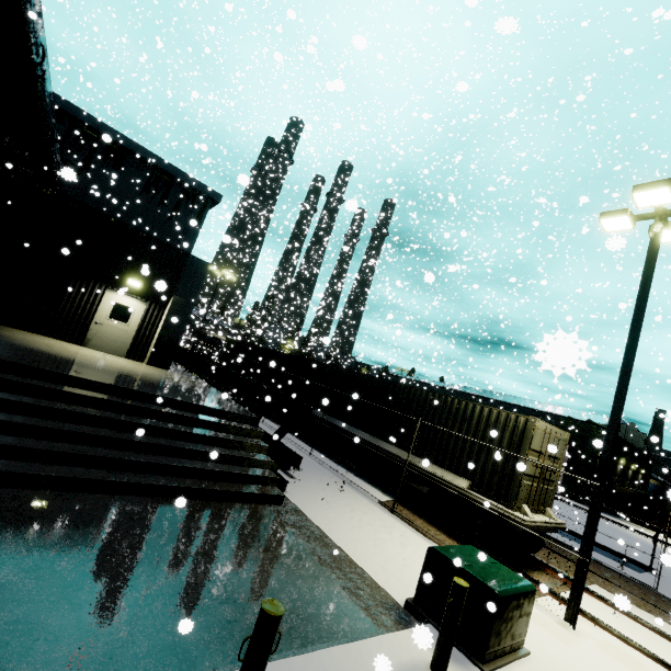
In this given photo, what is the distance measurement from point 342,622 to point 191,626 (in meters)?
3.33

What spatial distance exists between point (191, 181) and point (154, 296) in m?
18.8

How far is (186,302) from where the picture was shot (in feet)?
50.3

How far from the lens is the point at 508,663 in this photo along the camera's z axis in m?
5.30

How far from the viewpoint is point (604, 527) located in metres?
25.3

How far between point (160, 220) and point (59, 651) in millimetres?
31057

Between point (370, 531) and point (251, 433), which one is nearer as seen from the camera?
point (370, 531)

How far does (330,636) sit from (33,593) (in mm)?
3585

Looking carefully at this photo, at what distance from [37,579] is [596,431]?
4299 centimetres

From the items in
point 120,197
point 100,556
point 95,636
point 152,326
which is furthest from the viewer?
point 120,197

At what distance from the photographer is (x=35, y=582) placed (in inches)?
157

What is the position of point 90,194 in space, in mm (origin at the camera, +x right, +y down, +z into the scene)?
(-18293, -10491, 26262)

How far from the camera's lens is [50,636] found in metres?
3.42

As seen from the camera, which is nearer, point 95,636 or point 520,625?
point 95,636

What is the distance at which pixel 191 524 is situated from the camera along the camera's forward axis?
20.8ft

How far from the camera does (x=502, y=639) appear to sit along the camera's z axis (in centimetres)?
530

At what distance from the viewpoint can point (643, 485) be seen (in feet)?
154

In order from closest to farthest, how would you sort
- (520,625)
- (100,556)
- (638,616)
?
1. (100,556)
2. (520,625)
3. (638,616)

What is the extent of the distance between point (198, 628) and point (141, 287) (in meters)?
13.3

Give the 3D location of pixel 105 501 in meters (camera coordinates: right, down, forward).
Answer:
(-4.04, 2.92, 6.14)

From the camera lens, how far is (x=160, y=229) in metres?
29.2

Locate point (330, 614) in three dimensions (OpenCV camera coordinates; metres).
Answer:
(-0.07, 4.14, 5.17)

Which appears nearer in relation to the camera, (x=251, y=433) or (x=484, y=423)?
(x=251, y=433)
